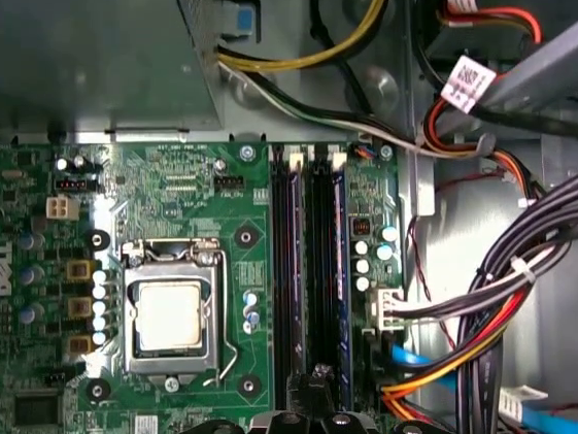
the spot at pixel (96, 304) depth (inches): 8
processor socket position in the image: (170, 319)
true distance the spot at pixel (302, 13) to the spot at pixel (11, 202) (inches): 7
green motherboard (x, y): (232, 204)
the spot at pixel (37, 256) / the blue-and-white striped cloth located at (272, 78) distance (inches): blue-and-white striped cloth not found
